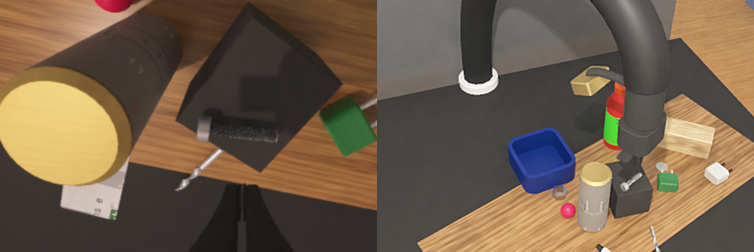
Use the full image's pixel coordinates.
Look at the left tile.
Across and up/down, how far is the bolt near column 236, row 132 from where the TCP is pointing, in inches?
0.1 in to the left, then 0.3 in up

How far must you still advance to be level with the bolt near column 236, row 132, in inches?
approximately 1.7 in

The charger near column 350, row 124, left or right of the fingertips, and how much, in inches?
3.3 in to the right

